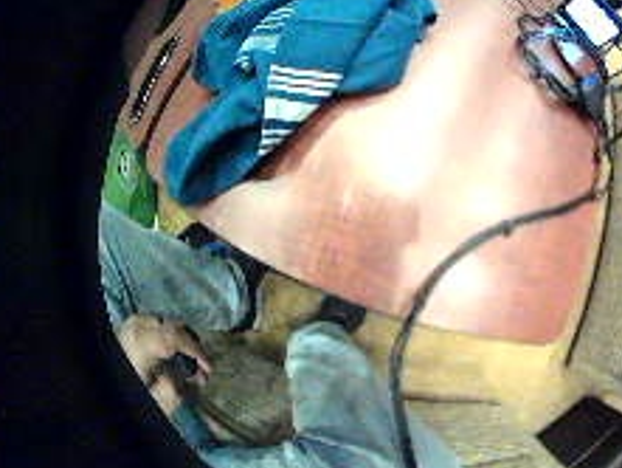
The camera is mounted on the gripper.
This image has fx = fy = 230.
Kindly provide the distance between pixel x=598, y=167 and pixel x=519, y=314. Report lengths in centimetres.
23.6 cm
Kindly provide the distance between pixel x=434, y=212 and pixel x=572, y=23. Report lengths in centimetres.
45.1 cm
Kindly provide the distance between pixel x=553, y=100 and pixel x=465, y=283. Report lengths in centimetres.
26.5 cm
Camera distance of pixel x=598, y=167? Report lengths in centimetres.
11.2 cm
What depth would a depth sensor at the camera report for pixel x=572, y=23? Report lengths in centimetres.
7.8 cm
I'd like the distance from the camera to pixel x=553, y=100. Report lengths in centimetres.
13.0 cm
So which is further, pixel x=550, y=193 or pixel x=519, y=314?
Pixel x=519, y=314
